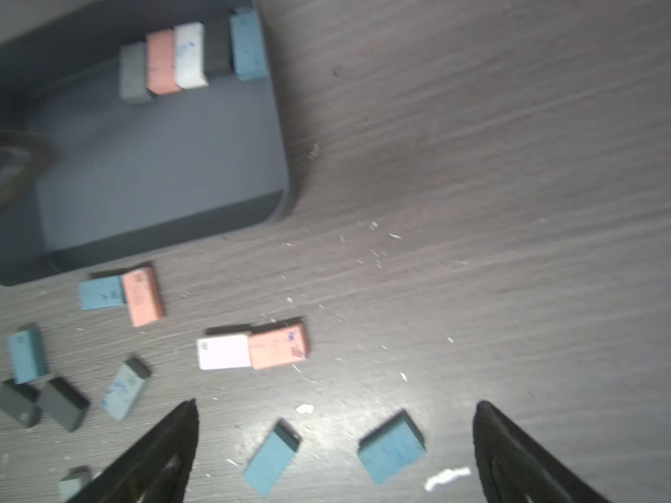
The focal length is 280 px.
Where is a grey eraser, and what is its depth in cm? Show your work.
Location: (62, 402)
Endpoints: (44, 387), (82, 419)
Apparent span = √((82 − 44)² + (419 − 387)²) = 50 px
Actual span ≈ 4.7 cm
Distance from the camera = focal length × actual span / apparent span = 280 × 4.7 / 50 = 26.3 cm
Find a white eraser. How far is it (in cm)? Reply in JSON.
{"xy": [221, 350], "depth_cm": 23.0}
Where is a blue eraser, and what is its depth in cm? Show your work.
Location: (274, 455)
Endpoints: (257, 451), (284, 470)
Apparent span = √((284 − 257)² + (470 − 451)²) = 33 px
Actual span ≈ 2.5 cm
Distance from the camera = focal length × actual span / apparent span = 280 × 2.5 / 33 = 21.2 cm
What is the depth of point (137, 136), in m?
0.26
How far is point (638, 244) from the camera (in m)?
0.18
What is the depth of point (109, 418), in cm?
26.4
